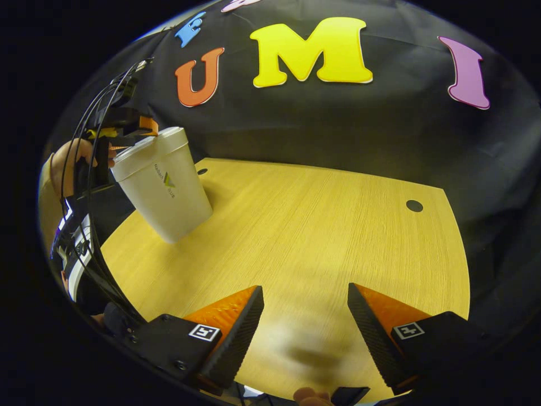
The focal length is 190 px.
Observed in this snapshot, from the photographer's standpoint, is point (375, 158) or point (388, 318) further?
point (375, 158)

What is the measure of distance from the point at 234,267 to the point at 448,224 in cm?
56.9

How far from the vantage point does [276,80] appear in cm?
43.3

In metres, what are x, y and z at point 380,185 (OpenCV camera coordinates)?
(0.346, -0.066, 0.492)

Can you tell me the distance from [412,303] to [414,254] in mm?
132

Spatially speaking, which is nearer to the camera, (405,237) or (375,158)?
(405,237)

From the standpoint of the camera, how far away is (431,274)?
0.743 ft

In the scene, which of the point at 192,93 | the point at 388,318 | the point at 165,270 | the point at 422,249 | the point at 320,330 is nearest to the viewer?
the point at 388,318

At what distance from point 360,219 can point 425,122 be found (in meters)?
0.368

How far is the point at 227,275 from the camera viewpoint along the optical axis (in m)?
0.351

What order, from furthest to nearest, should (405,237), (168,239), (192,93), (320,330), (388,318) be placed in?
1. (192,93)
2. (168,239)
3. (405,237)
4. (320,330)
5. (388,318)

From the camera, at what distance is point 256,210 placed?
19.98 inches

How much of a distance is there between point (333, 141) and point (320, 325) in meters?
0.549

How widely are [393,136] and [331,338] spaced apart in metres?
0.572

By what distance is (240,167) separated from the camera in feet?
2.485

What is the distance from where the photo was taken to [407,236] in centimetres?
32.3

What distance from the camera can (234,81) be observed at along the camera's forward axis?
1.618ft

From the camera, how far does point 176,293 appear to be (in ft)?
1.076

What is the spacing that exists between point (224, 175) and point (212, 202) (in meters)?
0.192

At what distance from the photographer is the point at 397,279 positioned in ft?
0.828

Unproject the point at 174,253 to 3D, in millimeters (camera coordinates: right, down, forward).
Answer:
(-272, 150, 428)

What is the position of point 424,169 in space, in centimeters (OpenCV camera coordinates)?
(47.3, -12.9, 40.5)

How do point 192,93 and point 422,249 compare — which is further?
point 192,93
